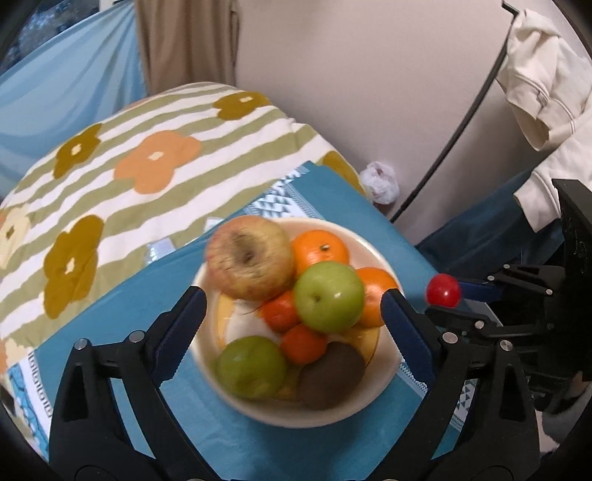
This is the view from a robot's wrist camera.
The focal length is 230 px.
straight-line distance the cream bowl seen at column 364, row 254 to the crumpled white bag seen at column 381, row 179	59.5 cm
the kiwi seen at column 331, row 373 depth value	14.5 cm
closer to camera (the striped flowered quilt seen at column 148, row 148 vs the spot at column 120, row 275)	the spot at column 120, row 275
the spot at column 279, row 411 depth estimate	13.4 cm
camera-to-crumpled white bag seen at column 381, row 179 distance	74.2 cm
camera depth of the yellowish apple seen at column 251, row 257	15.9 cm
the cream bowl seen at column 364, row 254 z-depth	22.8 cm
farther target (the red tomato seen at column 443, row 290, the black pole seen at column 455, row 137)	the black pole
